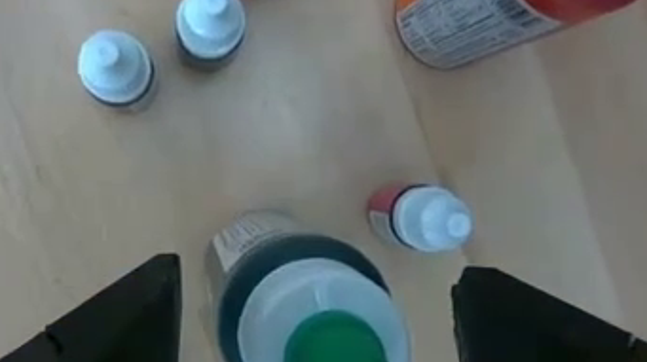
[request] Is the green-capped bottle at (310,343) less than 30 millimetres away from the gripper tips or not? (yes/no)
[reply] Yes
